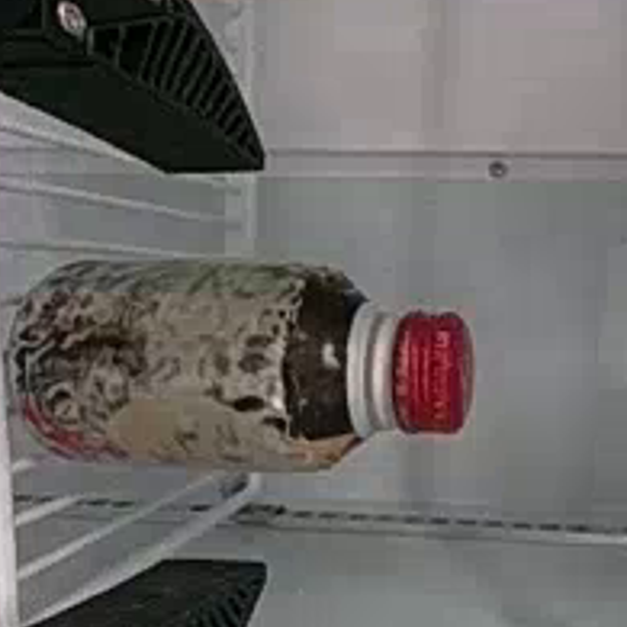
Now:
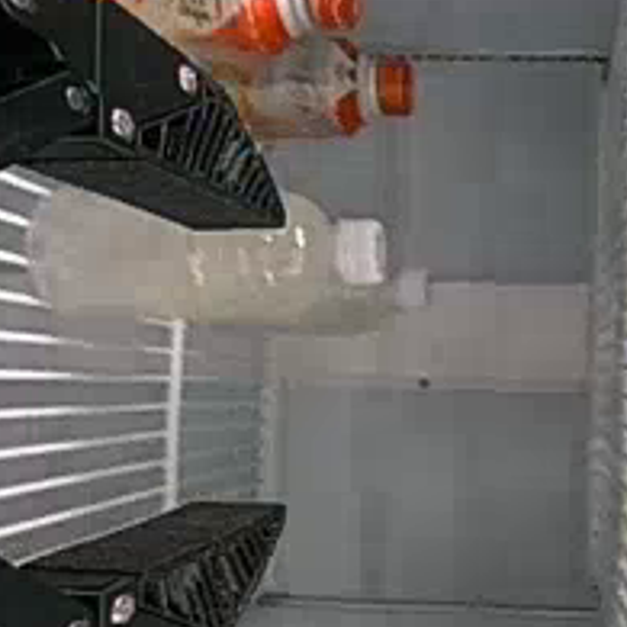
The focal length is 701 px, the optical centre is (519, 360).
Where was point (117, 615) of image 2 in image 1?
on the gripper
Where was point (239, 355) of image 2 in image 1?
hidden
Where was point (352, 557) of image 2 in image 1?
[390, 454]
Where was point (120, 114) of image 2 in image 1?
moved
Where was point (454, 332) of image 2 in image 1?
[553, 75]
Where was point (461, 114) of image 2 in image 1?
out of view
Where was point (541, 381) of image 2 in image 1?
out of view
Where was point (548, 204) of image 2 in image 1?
out of view
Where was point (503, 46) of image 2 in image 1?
out of view
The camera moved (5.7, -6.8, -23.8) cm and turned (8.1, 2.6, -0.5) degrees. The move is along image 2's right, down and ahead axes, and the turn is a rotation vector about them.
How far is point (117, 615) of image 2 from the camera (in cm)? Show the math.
Match in image 1: it moves with the camera, so can't triangulate
Depth ≈ 11.5 cm
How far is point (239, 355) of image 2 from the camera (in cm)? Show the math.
Match in image 1: hidden, so can't triangulate
Depth ≈ 57.1 cm
